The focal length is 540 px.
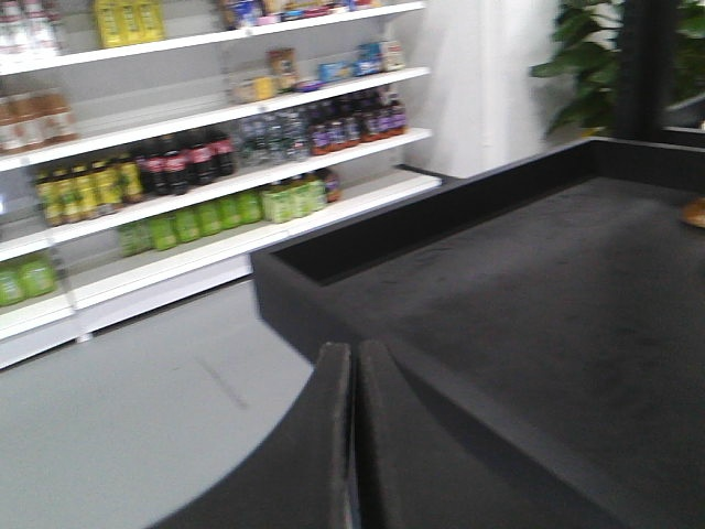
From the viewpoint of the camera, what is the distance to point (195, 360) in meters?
1.908

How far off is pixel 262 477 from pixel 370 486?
0.027 m

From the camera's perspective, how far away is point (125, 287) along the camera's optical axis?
2.178 meters

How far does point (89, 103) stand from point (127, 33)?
15.45 inches

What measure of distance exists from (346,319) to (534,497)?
0.795 feet

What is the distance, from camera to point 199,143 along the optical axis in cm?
243.3

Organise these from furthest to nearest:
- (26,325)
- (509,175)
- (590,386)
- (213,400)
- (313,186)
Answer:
(313,186)
(26,325)
(213,400)
(509,175)
(590,386)

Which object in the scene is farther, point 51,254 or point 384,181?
point 384,181

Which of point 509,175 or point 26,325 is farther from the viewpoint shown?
point 26,325

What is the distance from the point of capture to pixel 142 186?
2328mm

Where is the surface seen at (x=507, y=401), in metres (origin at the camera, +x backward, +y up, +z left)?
(-0.506, -0.142, -0.146)

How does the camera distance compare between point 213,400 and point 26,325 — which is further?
point 26,325

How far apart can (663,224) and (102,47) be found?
205.4 cm

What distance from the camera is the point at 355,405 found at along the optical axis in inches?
4.11

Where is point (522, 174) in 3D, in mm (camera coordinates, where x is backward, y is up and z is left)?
(-954, 128, -302)

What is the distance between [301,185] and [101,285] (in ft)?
3.129

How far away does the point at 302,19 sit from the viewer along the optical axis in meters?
2.451

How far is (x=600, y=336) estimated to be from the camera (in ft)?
1.918

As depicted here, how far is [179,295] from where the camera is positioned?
7.551 ft

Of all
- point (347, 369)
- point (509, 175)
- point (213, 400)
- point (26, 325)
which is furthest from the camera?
point (26, 325)

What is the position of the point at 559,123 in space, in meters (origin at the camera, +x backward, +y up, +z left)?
(-2.689, 0.609, -1.028)

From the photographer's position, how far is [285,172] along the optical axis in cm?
247.4

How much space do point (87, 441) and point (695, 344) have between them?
1590mm
